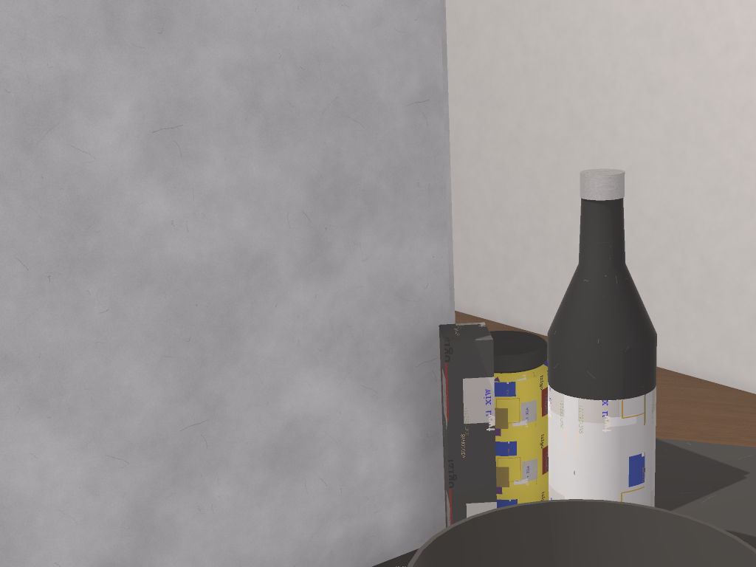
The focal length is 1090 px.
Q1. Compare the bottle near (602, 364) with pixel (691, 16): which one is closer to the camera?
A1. The bottle near (602, 364)

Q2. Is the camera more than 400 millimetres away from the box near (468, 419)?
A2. Yep

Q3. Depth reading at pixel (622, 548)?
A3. Around 674 millimetres

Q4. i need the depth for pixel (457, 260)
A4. Around 4501 millimetres

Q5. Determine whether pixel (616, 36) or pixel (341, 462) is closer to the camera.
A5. Pixel (341, 462)

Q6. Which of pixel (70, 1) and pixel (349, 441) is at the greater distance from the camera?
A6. Pixel (349, 441)

